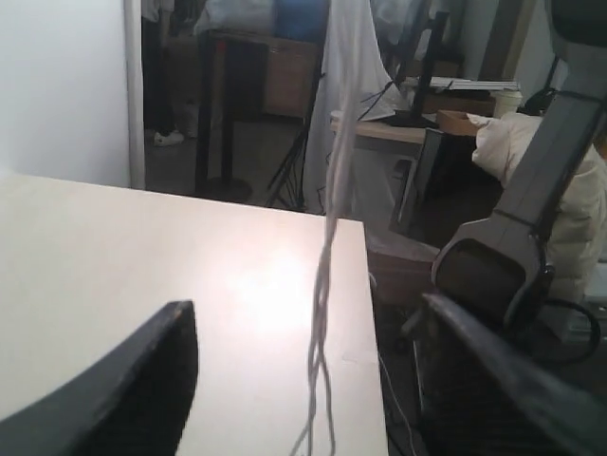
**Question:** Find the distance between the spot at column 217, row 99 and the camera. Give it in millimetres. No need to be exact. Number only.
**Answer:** 2719

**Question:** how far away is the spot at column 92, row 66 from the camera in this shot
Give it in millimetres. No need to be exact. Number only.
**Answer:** 1210

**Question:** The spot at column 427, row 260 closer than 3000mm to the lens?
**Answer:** Yes.

